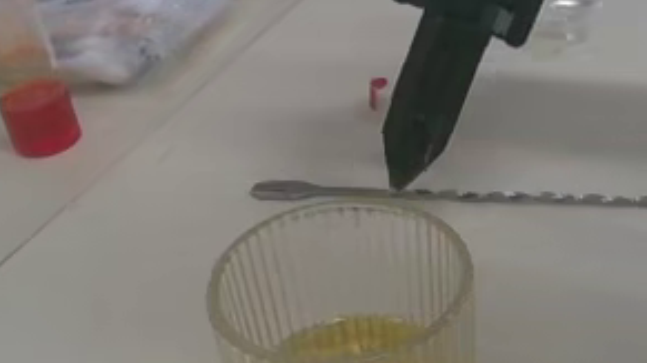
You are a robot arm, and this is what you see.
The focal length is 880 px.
### gripper aperture needed for the cap near (38, 116) (metres)? Answer in JSON.
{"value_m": 0.035}

### please estimate depth for the cap near (38, 116)
Report lengths in metres. Answer in JSON.
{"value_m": 0.448}

